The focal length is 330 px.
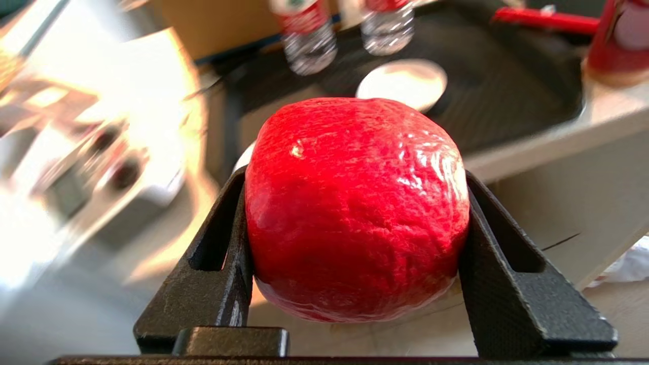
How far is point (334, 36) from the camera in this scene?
529 mm

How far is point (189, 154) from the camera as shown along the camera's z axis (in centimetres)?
44.5

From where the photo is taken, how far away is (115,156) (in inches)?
15.17

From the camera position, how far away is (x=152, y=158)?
0.38 meters

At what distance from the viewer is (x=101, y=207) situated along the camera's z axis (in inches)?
13.39

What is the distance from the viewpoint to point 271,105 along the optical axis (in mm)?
474

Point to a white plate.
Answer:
(403,81)

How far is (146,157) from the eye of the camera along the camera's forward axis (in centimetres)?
37.9

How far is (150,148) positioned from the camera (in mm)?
392
